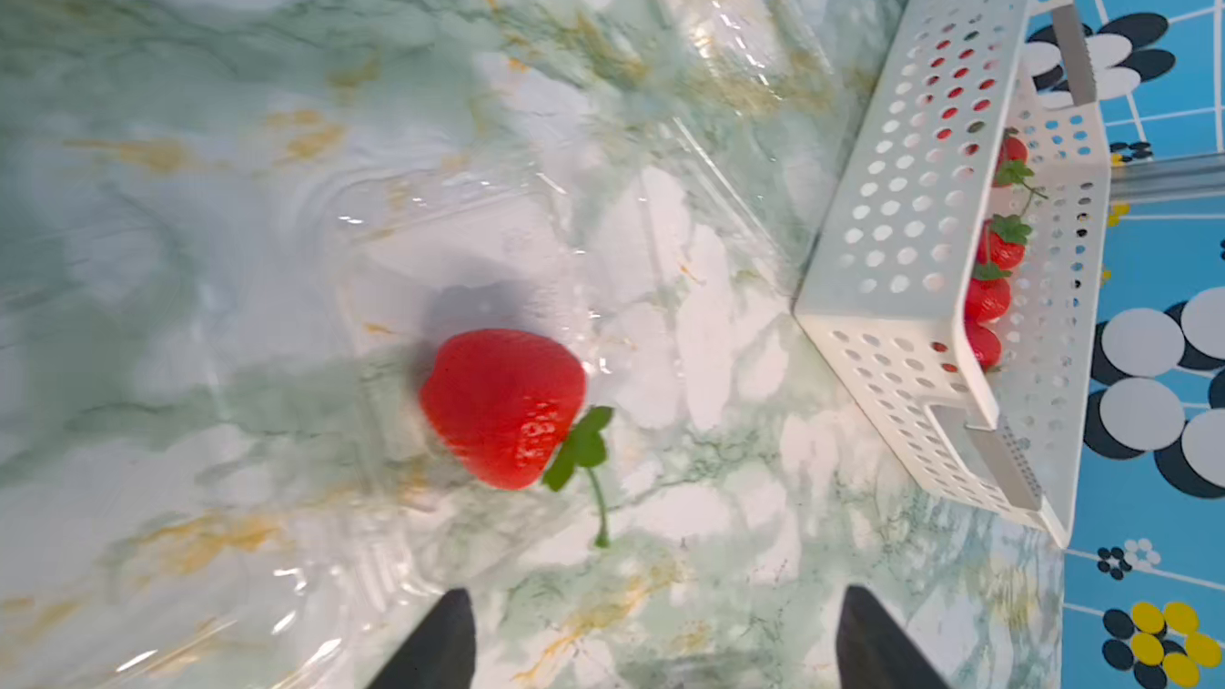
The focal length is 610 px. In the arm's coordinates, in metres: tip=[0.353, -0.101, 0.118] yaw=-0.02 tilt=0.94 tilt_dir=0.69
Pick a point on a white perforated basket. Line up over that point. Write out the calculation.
White perforated basket: pixel (983, 433)
Going straight down, the gripper lands at: (374, 498)
Gap right in the image ≈ 0.233 m
Gap up in the image ≈ -0.002 m
Image right, in the arm's axes = (cos(yaw), sin(yaw)) = (cos(-0.02), sin(-0.02)) = (1.000, -0.020)
Image up, in the arm's axes = (-sin(yaw), cos(yaw)) = (0.020, 1.000)
Move = gap right × image right + gap up × image up = 0.233 × (1.000, -0.020) + (-0.002) × (0.020, 1.000) = (0.233, -0.007) m
Target = tip + move = (0.353, -0.101) + (0.233, -0.007) = (0.586, -0.108) m
Distance to move = √(0.233² + (-0.007)²) = 0.233 m
Lined up before moving (within 0.02 m)? 0.233 ≥ 0.02, so no
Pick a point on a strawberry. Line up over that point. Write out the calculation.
Strawberry: pixel (503, 391)
Going straight down, the gripper lands at: (374, 498)
Gap right in the image ≈ 0.023 m
Gap up in the image ≈ 0.026 m
Image right, in the arm's axes = (cos(yaw), sin(yaw)) = (cos(-0.02), sin(-0.02)) = (1.000, -0.020)
Image up, in the arm's axes = (-sin(yaw), cos(yaw)) = (0.020, 1.000)
Move = gap right × image right + gap up × image up = 0.023 × (1.000, -0.020) + 0.026 × (0.020, 1.000) = (0.024, 0.026) m
Target = tip + move = (0.353, -0.101) + (0.024, 0.026) = (0.377, -0.075) m
Distance to move = √(0.024² + 0.026²) = 0.035 m
Lined up before moving (within 0.02 m)? 0.035 ≥ 0.02, so no
